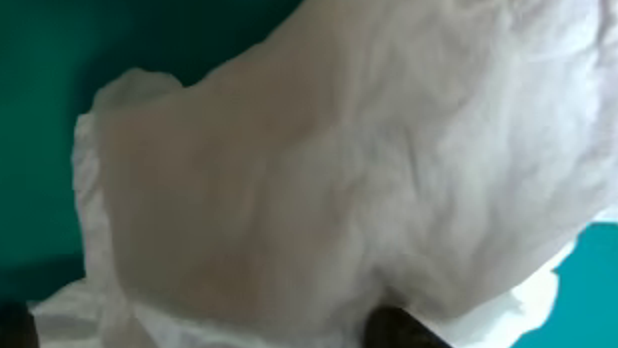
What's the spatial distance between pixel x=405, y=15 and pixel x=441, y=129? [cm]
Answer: ~1.9 centimetres
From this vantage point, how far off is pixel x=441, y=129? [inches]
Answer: ~4.2 inches
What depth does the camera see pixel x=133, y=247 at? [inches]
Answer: ~4.6 inches
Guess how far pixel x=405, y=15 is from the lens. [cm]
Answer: ~10.6 centimetres
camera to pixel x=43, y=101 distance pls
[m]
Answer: ~0.117 metres
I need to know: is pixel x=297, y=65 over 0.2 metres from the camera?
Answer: No
